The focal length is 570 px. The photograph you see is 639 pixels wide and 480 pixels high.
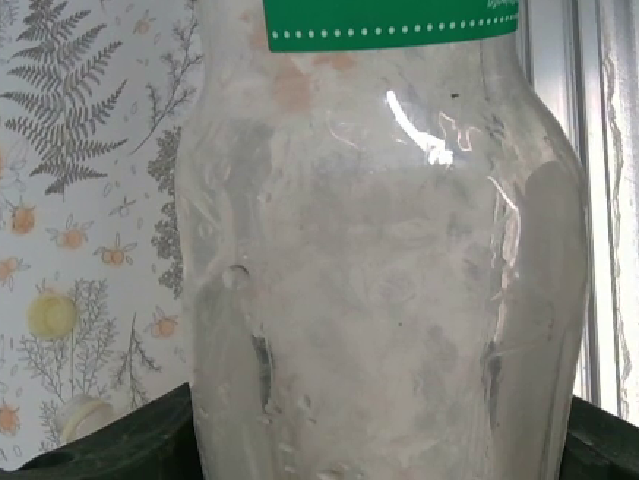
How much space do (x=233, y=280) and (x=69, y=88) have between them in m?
0.415

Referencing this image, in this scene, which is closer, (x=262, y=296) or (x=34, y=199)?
(x=262, y=296)

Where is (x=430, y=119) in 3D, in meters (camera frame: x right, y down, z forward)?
(0.012, -0.013, 0.064)

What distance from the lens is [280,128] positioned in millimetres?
68

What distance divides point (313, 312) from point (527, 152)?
32 mm

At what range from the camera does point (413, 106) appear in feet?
0.209

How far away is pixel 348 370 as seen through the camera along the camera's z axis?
0.223 feet

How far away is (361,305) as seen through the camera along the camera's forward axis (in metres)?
0.066

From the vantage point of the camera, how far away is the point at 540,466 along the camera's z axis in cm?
7.5

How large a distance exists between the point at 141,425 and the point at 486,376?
0.174 ft

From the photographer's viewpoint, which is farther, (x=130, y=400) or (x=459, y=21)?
(x=130, y=400)

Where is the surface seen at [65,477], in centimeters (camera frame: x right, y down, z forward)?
(-2.7, 2.6, 6.2)

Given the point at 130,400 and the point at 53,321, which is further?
the point at 53,321

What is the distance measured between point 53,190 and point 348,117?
40.9 centimetres

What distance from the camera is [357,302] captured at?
2.60 inches

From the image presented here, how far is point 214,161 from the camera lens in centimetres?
7.4

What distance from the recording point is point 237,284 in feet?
0.238
